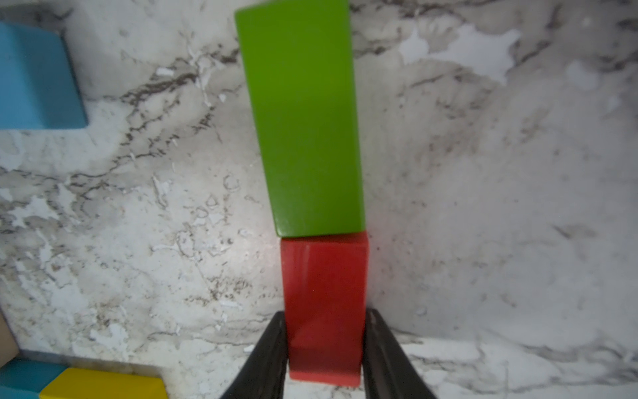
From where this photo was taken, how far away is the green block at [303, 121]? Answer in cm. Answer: 6.2
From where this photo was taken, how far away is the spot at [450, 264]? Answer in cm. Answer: 8.6
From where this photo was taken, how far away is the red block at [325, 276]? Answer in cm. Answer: 7.5
